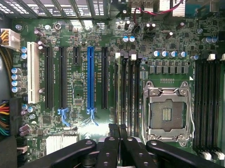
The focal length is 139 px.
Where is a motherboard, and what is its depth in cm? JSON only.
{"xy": [79, 95], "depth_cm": 20.7}
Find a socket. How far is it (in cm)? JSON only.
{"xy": [169, 112], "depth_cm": 21.0}
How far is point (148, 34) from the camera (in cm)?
19.9
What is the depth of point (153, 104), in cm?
20.8
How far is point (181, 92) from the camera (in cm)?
20.7
